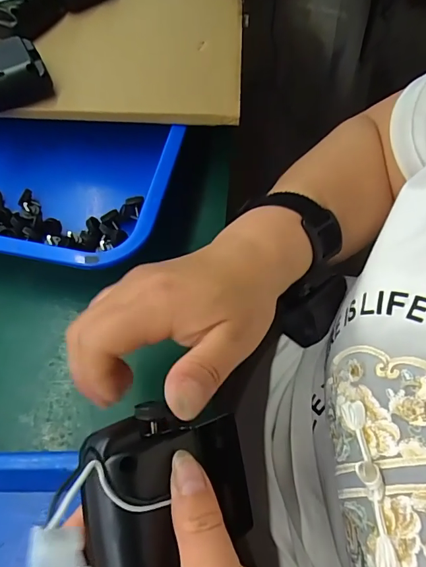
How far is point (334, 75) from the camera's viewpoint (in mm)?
1024

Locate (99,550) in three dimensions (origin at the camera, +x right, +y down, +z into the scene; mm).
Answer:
(-47, 109, 174)

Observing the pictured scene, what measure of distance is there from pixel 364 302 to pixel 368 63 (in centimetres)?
108.9

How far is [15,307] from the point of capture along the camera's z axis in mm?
326

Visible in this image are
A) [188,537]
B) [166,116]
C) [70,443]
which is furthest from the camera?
[166,116]

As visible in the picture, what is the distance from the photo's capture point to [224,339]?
0.655 feet

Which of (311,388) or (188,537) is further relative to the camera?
(311,388)

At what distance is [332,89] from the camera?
41.62 inches

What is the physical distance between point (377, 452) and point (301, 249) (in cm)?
11.8

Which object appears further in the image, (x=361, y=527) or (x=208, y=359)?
(x=361, y=527)

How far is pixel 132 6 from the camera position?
44.1 cm

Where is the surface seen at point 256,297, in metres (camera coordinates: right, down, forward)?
(0.022, 0.007, 0.213)

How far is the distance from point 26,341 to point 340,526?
0.241m

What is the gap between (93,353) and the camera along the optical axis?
191mm

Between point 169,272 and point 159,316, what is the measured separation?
0.084 feet

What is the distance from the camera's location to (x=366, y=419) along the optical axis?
0.229 meters

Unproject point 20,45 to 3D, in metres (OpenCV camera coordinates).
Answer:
(-0.166, -0.205, 0.349)

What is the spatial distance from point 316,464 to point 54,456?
16.8cm

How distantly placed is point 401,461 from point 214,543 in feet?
0.331

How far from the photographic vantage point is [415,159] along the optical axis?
0.287 m

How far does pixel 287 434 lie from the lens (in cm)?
33.8

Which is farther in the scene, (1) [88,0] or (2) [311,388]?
(1) [88,0]

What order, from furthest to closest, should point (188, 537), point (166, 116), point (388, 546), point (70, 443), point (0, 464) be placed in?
point (166, 116), point (70, 443), point (0, 464), point (388, 546), point (188, 537)
